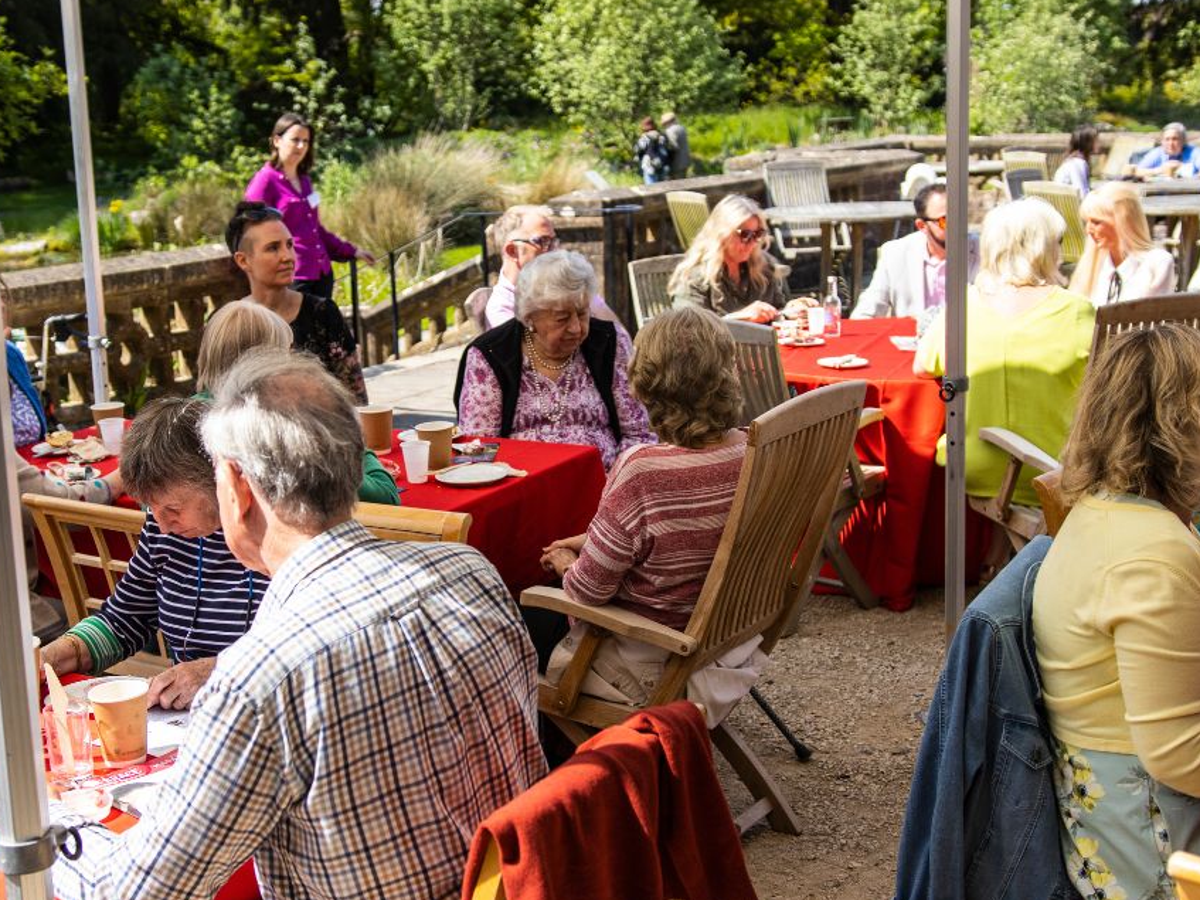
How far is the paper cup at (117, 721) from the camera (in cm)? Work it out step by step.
Edge pixels: (117, 677), (117, 766)
Real size ≈ 13.6 cm
Size in the image = 766 - 677 = 89 px
Focal length ≈ 1530 px
Depth = focal length * real size / size in the image = 1530 * 13.6 / 89 = 233.8 cm
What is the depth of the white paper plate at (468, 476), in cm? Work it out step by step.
Edge pixels: (433, 477), (514, 472)
Real size ≈ 21.4 cm
Size in the image = sqrt((514 - 433)^2 + (477 - 472)^2) = 81 px
Depth = focal length * real size / size in the image = 1530 * 21.4 / 81 = 404.2 cm
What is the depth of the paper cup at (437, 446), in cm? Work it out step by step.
Edge pixels: (435, 421), (435, 470)
Real size ≈ 13.6 cm
Size in the image = 470 - 421 = 49 px
Depth = focal length * real size / size in the image = 1530 * 13.6 / 49 = 424.7 cm
